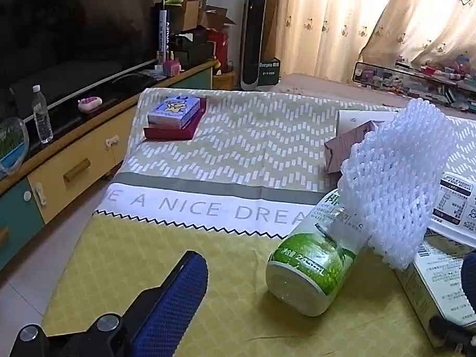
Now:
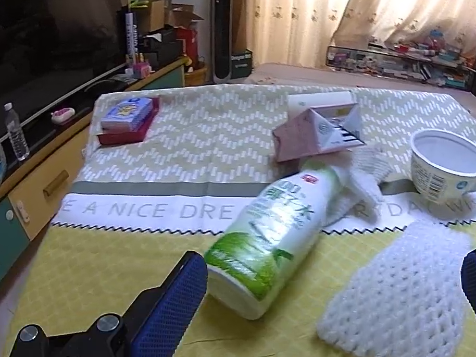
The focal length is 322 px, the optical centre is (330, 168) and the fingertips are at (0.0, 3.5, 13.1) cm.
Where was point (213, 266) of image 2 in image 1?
[283, 263]
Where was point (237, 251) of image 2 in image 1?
[305, 249]
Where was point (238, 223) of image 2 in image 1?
[304, 225]
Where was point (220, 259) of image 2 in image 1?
[290, 257]
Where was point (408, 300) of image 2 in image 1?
[450, 311]
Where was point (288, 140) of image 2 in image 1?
[340, 153]
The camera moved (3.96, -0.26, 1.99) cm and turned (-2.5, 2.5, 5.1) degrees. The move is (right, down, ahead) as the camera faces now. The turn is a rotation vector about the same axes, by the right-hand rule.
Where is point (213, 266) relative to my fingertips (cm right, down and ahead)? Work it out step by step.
In image 1: (283, 263)
Lens distortion: too large to triangulate
Estimated depth ~ 17.9 cm
Right of the camera ~ -7.1 cm
Down from the camera ~ 5.9 cm
Offset = (right, down, depth) - fingertips = (-7.1, 5.9, 17.9) - (0.0, 3.5, 13.1) = (-7.1, 2.4, 4.8) cm
If I closed now, would that point be between the fingertips? no
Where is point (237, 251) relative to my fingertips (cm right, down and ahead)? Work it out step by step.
In image 1: (305, 249)
Lens distortion: too large to triangulate
Estimated depth ~ 18.7 cm
Right of the camera ~ -5.7 cm
Down from the camera ~ 5.1 cm
Offset = (right, down, depth) - fingertips = (-5.7, 5.1, 18.7) - (0.0, 3.5, 13.1) = (-5.7, 1.6, 5.6) cm
If I closed now, would that point be between the fingertips? no
